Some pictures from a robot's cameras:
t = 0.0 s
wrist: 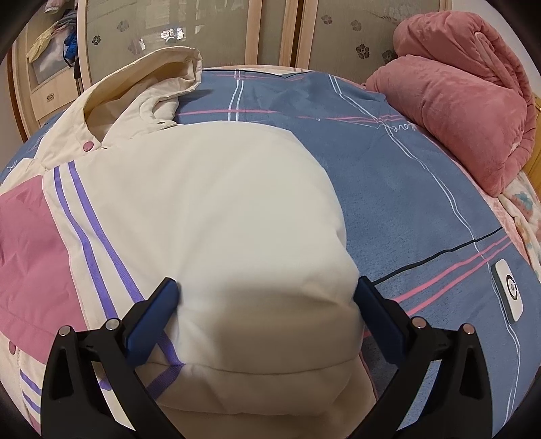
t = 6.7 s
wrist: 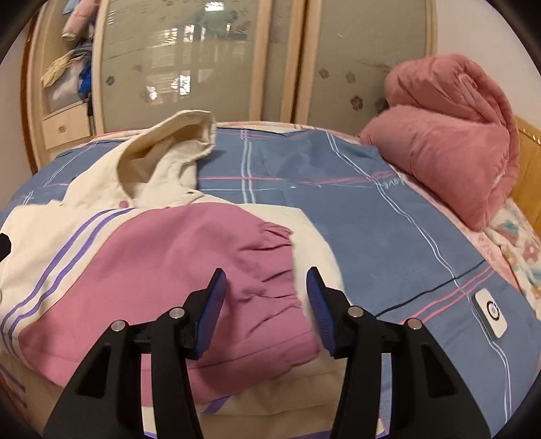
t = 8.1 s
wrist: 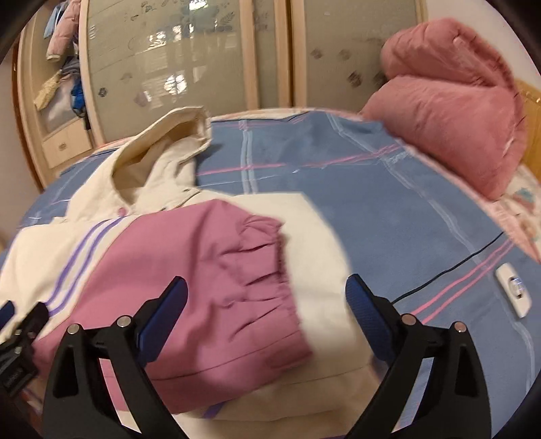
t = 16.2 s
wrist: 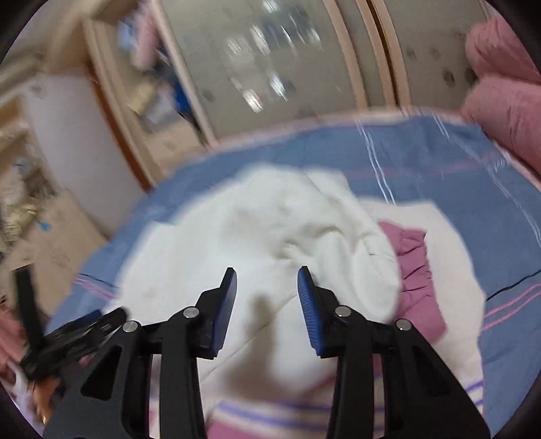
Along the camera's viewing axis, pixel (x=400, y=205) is 0.320m out.
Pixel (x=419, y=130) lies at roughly 0.475m from the camera.
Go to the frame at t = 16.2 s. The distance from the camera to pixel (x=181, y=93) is 0.905m.
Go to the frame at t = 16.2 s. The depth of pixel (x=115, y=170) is 1.788m.
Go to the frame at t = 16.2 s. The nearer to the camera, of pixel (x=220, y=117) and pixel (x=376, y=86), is pixel (x=376, y=86).
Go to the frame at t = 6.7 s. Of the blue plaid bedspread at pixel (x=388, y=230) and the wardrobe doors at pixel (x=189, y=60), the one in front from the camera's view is the blue plaid bedspread.
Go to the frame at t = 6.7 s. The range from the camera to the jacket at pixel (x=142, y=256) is 0.136m.
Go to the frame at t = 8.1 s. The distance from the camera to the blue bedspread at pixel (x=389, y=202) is 0.293m.
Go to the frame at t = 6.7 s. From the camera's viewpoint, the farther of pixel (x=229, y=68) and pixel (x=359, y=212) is pixel (x=229, y=68).
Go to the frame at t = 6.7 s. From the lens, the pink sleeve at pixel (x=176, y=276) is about 0.129m away.
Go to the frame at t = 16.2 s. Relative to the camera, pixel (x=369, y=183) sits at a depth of 0.394m.
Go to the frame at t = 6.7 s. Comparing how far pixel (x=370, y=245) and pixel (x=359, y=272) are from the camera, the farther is pixel (x=370, y=245).
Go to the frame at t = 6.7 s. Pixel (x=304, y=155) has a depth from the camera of 0.537m.
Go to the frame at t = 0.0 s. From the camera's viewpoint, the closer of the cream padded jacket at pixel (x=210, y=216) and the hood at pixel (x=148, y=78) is the cream padded jacket.
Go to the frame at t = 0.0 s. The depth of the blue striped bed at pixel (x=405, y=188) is 0.222m.
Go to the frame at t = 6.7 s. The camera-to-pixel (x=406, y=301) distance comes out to 0.197m.
